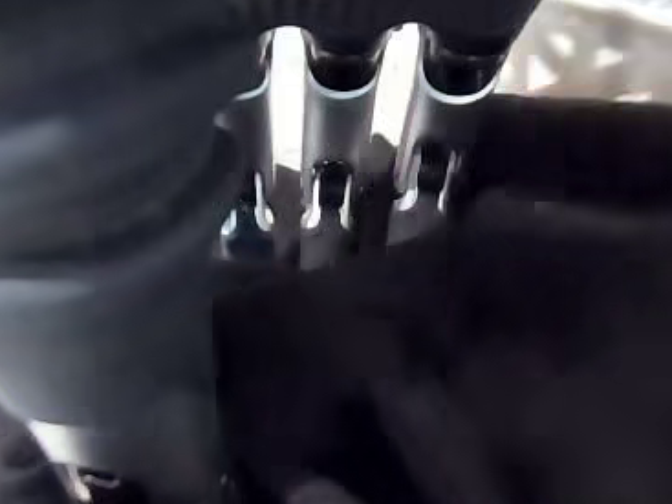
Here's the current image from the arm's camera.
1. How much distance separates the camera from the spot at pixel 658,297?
Around 105 mm.
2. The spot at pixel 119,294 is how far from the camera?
Around 60 mm.
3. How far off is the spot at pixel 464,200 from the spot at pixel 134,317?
Around 72 mm.
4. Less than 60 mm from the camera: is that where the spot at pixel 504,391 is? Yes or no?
No.
